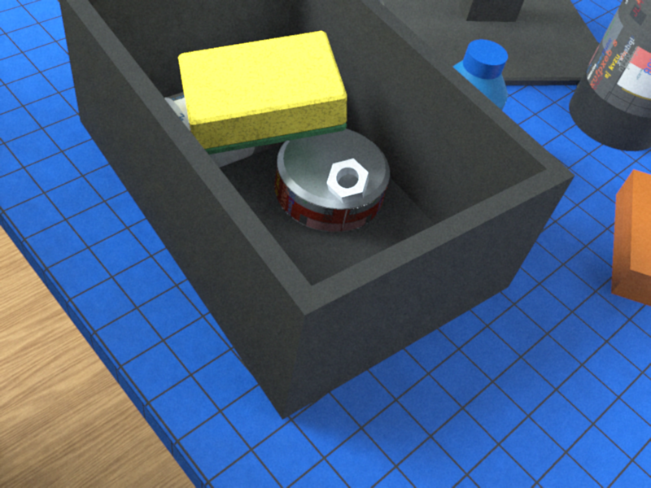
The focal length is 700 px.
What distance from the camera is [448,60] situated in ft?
2.197

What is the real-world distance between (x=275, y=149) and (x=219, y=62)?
0.348ft

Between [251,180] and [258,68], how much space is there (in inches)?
3.88

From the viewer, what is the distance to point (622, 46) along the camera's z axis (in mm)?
582

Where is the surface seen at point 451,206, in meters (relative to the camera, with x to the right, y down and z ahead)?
(0.093, -0.028, 0.521)

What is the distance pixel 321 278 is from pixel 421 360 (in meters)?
0.091

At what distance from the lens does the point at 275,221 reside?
526mm

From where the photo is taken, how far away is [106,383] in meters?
1.333

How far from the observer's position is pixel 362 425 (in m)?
0.438

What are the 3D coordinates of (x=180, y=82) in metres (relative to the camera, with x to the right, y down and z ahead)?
(-0.120, -0.134, 0.583)

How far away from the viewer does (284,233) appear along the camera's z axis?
52.1 centimetres

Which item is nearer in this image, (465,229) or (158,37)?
(465,229)

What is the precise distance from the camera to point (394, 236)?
0.534 metres

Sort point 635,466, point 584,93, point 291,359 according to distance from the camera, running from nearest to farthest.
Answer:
point 291,359
point 635,466
point 584,93

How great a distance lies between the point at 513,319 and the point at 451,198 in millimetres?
98

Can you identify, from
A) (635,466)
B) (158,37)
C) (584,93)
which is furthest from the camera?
(584,93)

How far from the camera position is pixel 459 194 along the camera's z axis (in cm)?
50.8

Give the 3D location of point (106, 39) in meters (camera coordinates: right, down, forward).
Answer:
(-0.139, -0.130, 0.447)

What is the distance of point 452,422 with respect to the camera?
0.448 metres

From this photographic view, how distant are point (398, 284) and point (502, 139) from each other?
0.436ft

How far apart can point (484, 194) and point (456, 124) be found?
0.052m

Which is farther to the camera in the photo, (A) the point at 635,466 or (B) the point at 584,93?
(B) the point at 584,93
